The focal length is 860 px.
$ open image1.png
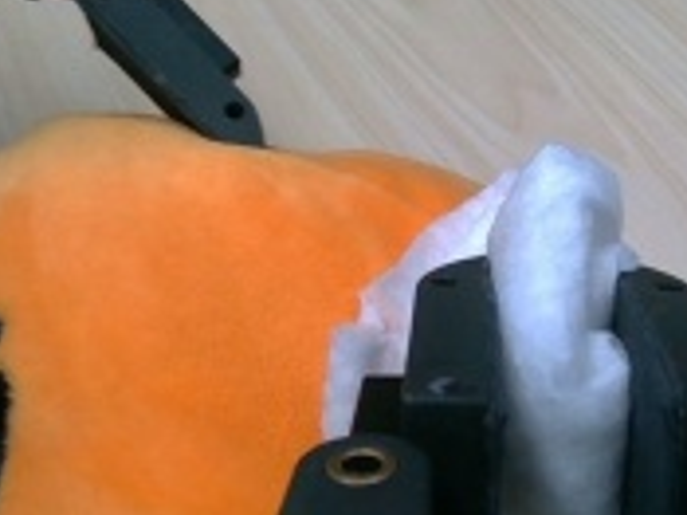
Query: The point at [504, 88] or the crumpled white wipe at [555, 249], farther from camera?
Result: The point at [504, 88] is the farther one.
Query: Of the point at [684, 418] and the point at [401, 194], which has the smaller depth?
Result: The point at [684, 418], I think.
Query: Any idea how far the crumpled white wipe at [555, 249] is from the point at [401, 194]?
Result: Close to 4.3 cm.
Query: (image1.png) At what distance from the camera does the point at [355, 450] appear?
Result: That's 6.9 cm.
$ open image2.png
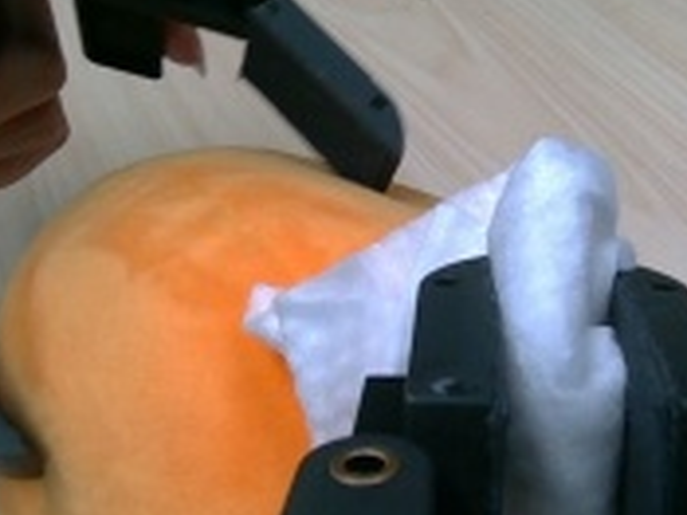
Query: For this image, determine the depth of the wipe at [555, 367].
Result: I'd estimate 8.5 cm.
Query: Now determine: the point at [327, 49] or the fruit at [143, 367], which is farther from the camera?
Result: The point at [327, 49] is more distant.
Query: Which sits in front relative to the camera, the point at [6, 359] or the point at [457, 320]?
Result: The point at [457, 320] is closer.
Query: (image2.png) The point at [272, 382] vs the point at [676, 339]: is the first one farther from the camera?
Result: yes
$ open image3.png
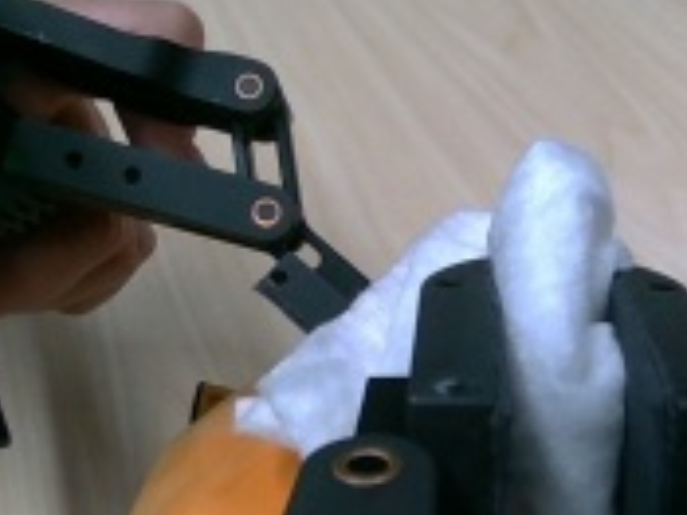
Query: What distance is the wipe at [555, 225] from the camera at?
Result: Close to 9.4 cm.
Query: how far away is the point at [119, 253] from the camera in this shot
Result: Somewhere near 19.5 cm.
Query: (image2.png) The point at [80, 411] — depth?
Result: Depth: 11.7 cm.
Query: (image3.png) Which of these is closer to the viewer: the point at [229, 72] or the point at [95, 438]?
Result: Looks like the point at [229, 72].
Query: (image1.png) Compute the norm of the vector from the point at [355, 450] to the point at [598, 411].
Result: Around 2.7 cm.
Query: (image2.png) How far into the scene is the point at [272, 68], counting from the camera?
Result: The point at [272, 68] sits about 17.4 cm away.
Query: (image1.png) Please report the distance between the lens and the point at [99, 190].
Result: Roughly 14.2 cm from the viewpoint.
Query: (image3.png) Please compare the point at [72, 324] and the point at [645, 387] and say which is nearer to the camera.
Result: the point at [645, 387]
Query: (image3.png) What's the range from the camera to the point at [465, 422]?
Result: It's about 7.1 cm away.
